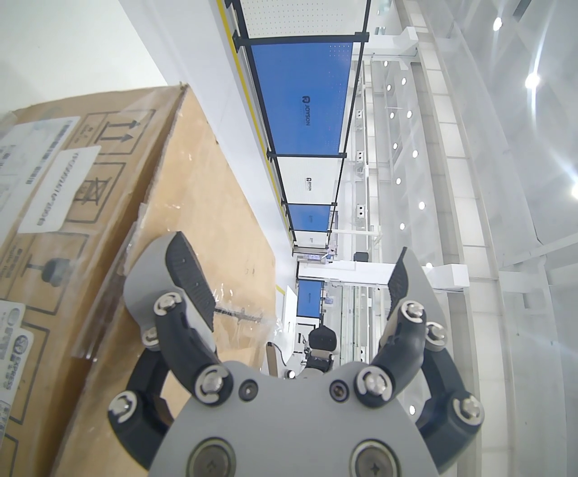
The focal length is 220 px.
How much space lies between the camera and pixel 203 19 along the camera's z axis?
136.4cm

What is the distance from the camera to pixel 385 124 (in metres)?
6.984

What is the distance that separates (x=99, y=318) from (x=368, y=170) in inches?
299.55

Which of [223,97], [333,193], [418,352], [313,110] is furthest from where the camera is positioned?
[333,193]

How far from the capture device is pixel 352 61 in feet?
6.395

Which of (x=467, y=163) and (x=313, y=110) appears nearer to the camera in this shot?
(x=313, y=110)

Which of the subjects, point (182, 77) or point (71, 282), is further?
point (182, 77)

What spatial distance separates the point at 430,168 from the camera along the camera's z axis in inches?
213.28

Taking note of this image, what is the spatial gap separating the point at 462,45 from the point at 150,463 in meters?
7.395

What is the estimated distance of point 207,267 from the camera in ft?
0.486

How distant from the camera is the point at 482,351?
406.8cm

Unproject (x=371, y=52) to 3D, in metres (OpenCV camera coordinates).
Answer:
(2.023, -4.994, 5.522)

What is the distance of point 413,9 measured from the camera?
5359 mm

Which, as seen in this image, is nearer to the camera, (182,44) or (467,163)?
(182,44)

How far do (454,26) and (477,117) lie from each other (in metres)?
2.411

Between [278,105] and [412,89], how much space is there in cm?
570.5

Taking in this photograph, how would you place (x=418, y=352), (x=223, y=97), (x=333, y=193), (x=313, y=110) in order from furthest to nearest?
1. (x=333, y=193)
2. (x=313, y=110)
3. (x=223, y=97)
4. (x=418, y=352)

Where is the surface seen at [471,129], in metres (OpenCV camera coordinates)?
(3.961, -2.463, 4.627)

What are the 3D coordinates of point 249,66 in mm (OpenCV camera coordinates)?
(-469, -1712, 2076)

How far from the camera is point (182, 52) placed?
1.213 m

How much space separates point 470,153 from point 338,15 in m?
4.805

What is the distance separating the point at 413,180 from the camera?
5.913m

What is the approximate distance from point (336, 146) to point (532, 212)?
3768 millimetres
